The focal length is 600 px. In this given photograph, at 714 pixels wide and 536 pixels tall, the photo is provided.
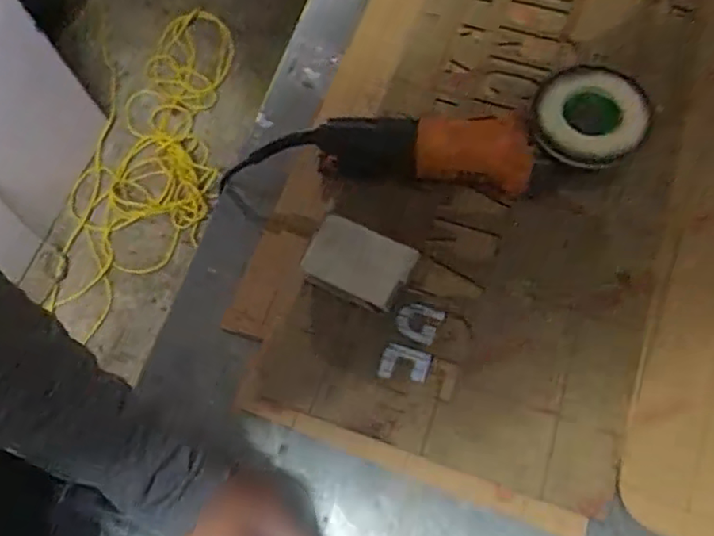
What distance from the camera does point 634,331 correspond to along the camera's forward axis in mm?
541

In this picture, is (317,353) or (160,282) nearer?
(317,353)

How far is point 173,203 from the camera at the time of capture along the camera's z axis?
4.801ft

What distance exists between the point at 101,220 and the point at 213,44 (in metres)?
0.569

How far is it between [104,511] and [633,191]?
568mm

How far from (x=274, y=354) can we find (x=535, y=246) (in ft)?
0.894

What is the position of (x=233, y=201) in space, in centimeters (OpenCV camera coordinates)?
(-12.5, -6.7, 60.6)

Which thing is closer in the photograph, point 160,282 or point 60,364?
point 60,364

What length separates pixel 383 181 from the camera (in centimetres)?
58.1

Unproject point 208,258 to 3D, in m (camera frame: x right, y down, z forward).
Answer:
(-0.147, -0.010, 0.597)

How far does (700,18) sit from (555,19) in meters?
0.176

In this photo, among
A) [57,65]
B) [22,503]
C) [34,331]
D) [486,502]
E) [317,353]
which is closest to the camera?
[34,331]

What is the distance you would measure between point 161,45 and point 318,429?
1414 millimetres

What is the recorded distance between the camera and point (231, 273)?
59.4 centimetres

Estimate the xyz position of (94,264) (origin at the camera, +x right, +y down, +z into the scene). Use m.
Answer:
(-0.638, -0.009, 1.463)

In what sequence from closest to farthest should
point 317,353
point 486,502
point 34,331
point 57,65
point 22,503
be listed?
1. point 34,331
2. point 22,503
3. point 486,502
4. point 317,353
5. point 57,65

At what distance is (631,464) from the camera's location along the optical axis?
49.6cm

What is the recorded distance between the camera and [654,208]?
1.999 ft

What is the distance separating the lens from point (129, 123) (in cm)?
155.2

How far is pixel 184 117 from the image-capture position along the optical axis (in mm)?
1574

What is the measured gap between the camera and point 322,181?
1.937 feet

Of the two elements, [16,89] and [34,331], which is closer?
[34,331]

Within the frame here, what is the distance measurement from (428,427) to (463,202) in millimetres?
216
